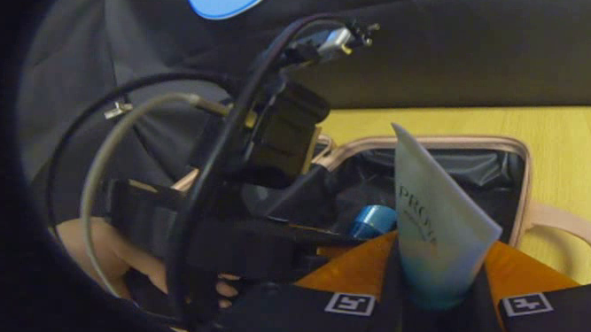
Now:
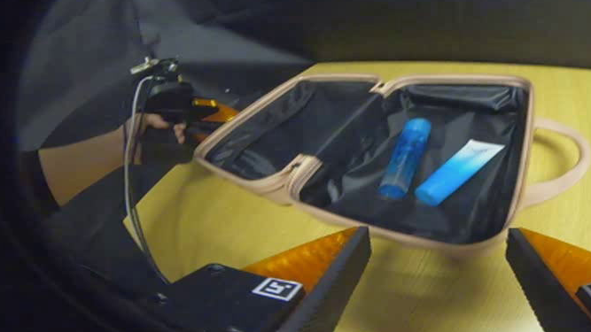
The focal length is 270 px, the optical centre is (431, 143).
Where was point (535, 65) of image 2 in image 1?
[541, 108]
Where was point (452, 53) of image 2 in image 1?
[428, 98]
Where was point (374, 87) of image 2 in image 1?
[317, 156]
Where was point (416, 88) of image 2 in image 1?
[375, 154]
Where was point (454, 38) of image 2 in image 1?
[429, 78]
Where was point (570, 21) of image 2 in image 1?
[579, 40]
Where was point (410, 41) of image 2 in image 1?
[376, 85]
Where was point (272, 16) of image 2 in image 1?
[231, 60]
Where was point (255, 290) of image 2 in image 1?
on the gripper
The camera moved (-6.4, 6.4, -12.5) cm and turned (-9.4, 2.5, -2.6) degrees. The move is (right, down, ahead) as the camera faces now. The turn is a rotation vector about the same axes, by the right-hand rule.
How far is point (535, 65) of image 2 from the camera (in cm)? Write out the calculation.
Match in image 1: (541, 108)
Lens distortion: too large to triangulate
Depth ≈ 52.5 cm
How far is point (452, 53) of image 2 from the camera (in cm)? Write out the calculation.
Match in image 1: (428, 98)
Lens distortion: too large to triangulate
Depth ≈ 55.7 cm
